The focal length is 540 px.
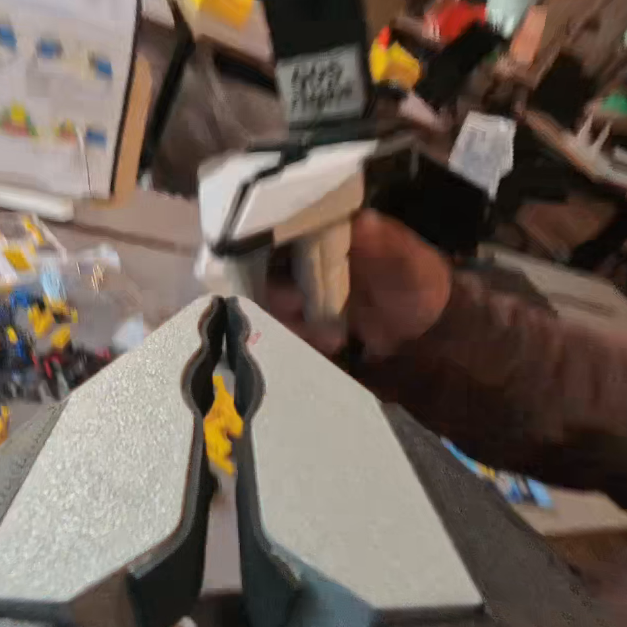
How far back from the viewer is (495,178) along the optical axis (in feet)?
11.828

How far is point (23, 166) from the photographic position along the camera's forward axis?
72.3 centimetres

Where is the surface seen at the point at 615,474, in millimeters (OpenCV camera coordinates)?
(175, 98, 354)

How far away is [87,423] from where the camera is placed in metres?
0.084

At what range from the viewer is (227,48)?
1946 millimetres

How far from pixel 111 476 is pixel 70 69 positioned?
0.819 m

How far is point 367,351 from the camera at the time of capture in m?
0.320

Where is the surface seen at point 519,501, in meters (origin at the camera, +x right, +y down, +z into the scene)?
(0.270, 0.261, 0.783)

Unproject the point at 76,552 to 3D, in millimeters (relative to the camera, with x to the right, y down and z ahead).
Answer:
(-31, 31, 64)

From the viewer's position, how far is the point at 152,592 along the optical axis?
0.065m

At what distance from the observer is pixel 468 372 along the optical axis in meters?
0.322

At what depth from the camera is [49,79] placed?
723mm

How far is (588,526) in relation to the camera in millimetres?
832
